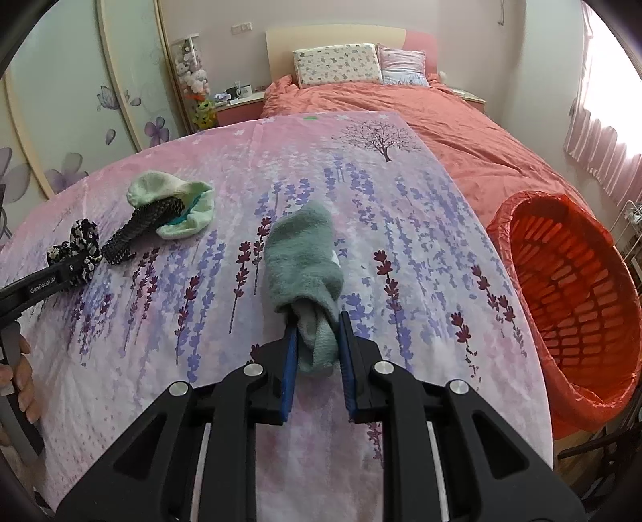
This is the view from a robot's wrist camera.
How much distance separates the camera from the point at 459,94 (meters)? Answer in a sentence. The depth is 1.597 m.
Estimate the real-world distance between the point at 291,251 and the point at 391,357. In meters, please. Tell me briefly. Somewhere around 0.076 m.
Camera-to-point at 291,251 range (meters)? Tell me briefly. About 0.128 m from the camera.
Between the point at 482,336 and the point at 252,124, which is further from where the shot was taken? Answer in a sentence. The point at 252,124 lies farther out.
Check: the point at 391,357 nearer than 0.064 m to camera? No
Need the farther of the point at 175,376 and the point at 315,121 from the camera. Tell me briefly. Probably the point at 315,121.
